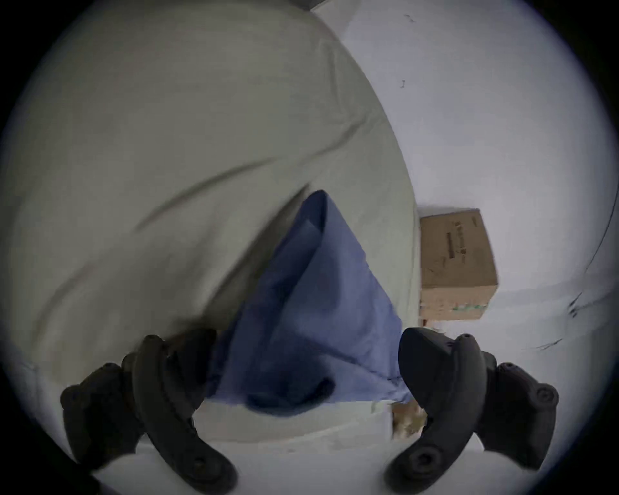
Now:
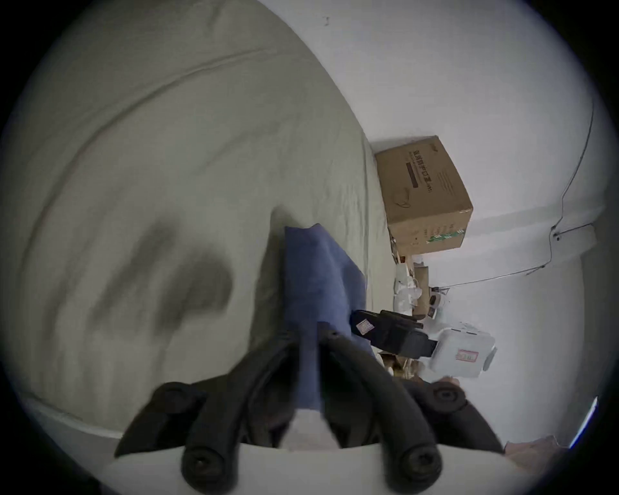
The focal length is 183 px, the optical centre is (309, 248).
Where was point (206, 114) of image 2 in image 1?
[349, 199]
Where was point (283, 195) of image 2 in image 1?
[377, 271]
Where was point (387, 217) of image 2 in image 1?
[421, 282]
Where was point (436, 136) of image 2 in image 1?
[478, 210]
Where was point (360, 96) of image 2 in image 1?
[418, 162]
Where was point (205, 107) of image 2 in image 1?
[347, 191]
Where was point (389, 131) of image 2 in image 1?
[437, 199]
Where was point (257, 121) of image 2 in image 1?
[369, 205]
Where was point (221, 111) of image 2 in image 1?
[355, 196]
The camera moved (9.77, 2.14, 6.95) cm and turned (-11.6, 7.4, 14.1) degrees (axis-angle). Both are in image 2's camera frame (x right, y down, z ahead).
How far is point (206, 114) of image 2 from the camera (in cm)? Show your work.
Same point in image 1: (349, 199)
Lens distortion: too large to triangulate
Depth by eye ≈ 12.5 cm
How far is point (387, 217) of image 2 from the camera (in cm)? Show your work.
Same point in image 1: (421, 282)
Lens distortion: too large to triangulate
Depth by eye ≈ 93.5 cm
